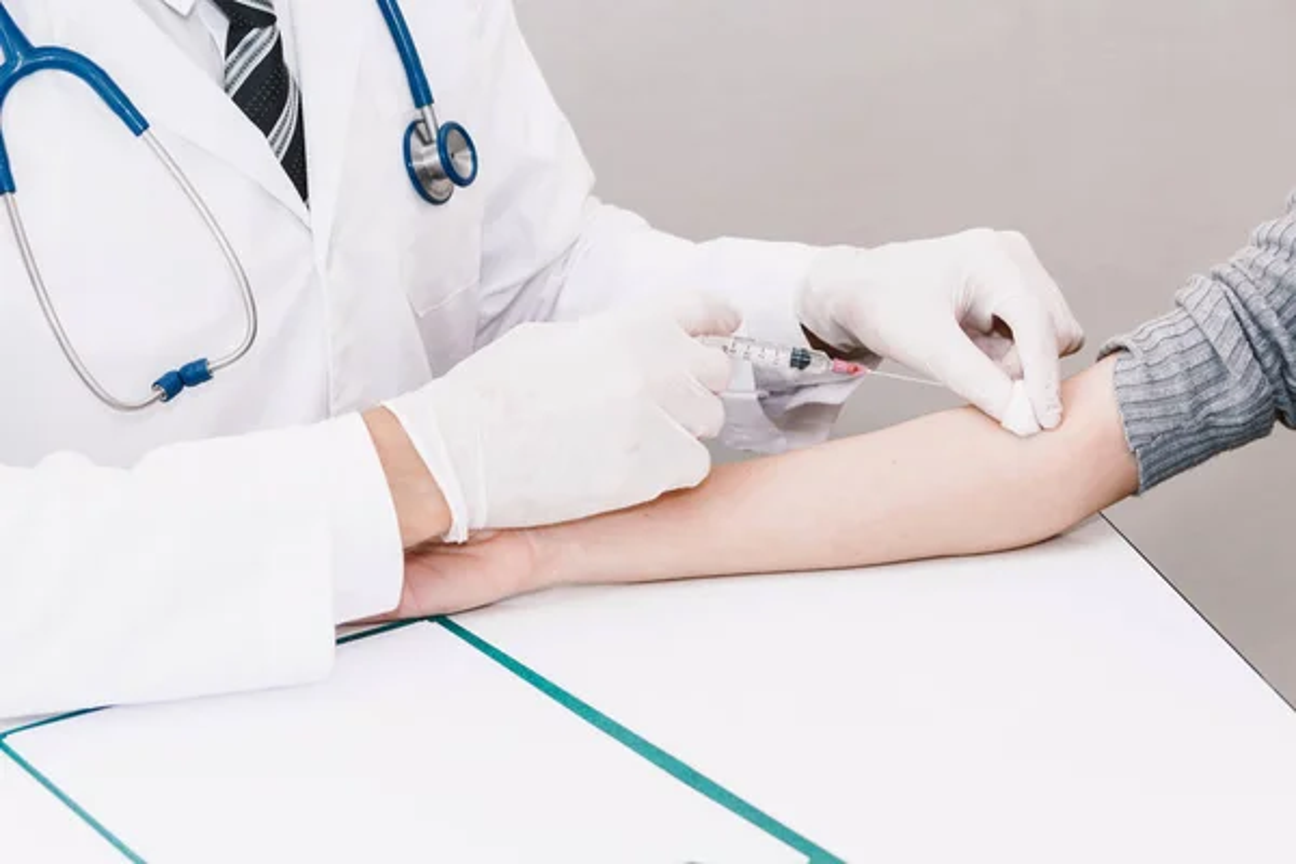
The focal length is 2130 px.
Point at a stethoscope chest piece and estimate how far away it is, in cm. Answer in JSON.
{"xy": [439, 156], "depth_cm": 100.5}
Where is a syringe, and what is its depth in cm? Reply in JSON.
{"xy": [798, 359], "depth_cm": 99.0}
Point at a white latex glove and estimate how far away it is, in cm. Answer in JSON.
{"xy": [573, 417], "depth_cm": 88.2}
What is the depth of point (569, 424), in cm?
88.2
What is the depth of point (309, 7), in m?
0.99
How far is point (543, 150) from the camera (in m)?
1.10
